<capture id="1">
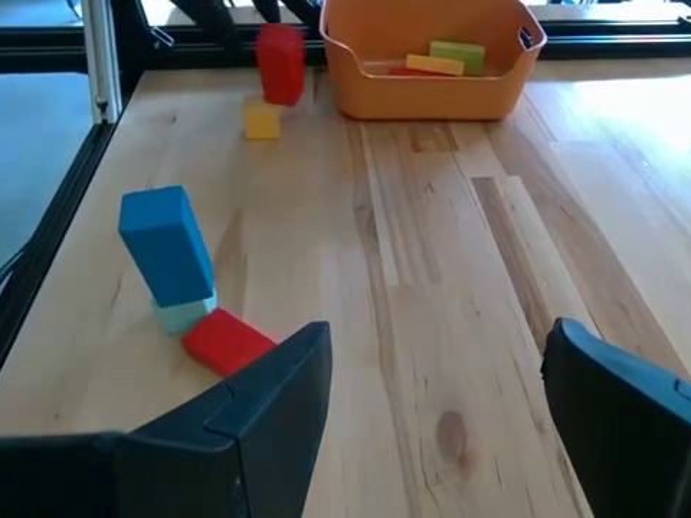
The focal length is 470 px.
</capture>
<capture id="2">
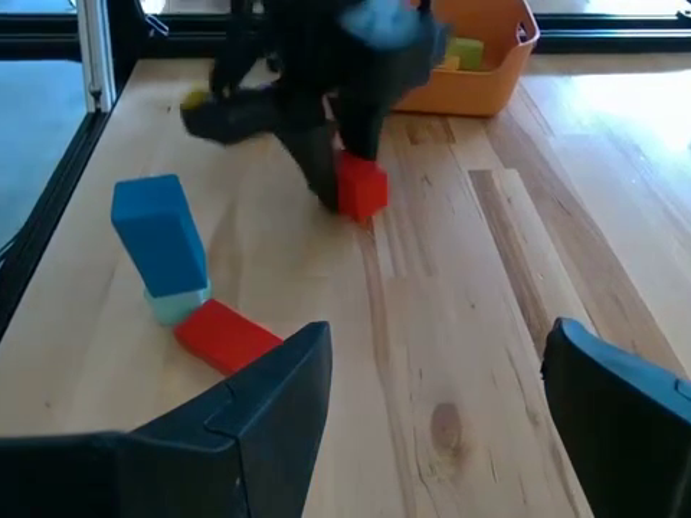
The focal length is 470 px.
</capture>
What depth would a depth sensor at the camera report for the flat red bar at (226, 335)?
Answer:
27.4 centimetres.
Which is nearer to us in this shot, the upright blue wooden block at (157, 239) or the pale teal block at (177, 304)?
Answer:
The upright blue wooden block.
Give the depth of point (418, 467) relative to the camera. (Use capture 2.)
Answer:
23.5 centimetres.
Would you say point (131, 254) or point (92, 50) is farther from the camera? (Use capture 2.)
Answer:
Point (92, 50).
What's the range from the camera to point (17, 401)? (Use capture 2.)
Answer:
26.8 centimetres.
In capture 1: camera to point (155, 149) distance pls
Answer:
43.6 centimetres.
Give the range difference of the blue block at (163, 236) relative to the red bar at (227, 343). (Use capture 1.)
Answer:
-3.7 centimetres.
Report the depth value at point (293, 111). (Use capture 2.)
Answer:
27.6 centimetres.
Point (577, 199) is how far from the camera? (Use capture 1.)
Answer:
37.5 centimetres.
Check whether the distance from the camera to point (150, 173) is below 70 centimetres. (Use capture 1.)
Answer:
Yes.
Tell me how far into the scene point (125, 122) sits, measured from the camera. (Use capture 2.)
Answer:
45.0 centimetres.
